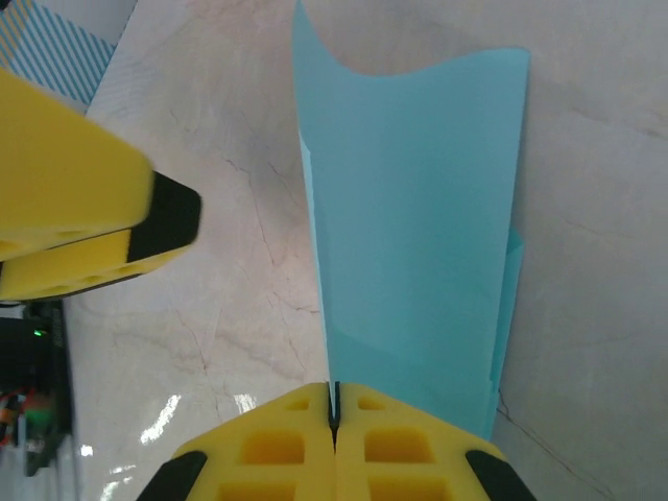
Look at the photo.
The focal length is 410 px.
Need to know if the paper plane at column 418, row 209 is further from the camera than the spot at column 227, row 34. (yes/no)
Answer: No.
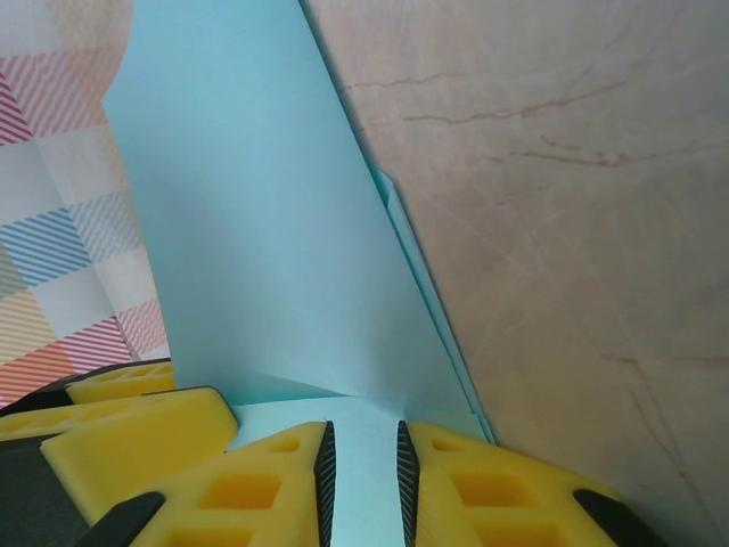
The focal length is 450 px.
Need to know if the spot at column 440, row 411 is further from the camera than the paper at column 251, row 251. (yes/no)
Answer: No.
